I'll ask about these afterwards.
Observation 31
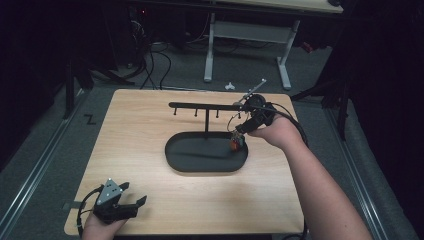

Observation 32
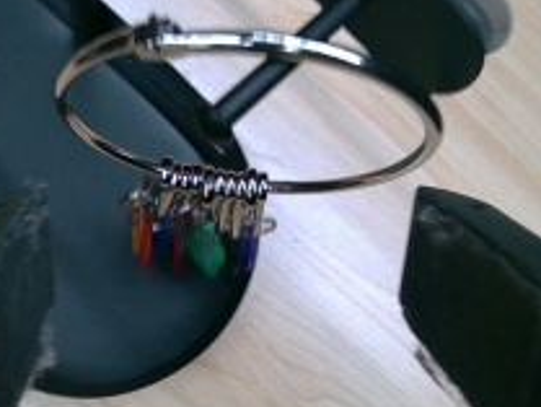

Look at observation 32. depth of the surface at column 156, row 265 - 278 mm
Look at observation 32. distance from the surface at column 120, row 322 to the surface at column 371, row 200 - 150 mm
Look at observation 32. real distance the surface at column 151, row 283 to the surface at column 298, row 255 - 79 mm
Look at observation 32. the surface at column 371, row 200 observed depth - 321 mm
